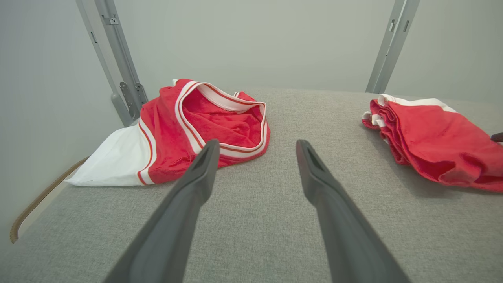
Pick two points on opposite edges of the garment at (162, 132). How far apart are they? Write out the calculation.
True size ≈ 26.8 cm
Opposite edges: (97, 149), (265, 106)
Apparent size = sqrt((265 - 97)^2 + (149 - 106)^2) = 173 px
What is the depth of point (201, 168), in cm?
8.2
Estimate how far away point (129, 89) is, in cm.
80.8
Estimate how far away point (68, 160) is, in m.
0.558
